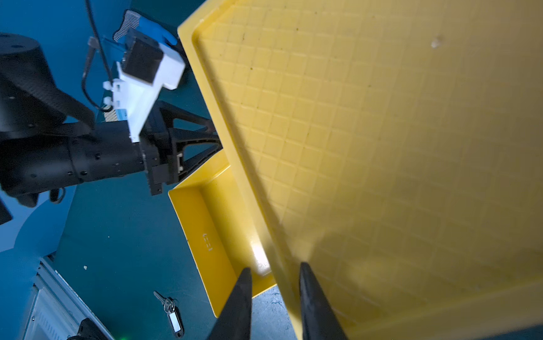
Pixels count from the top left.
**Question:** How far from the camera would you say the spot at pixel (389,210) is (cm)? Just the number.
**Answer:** 8.8

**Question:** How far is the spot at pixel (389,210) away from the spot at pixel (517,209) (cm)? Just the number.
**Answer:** 4.1

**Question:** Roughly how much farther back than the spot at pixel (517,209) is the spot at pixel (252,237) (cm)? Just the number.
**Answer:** 25.7

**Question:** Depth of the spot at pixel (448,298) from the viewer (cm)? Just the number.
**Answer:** 7.9

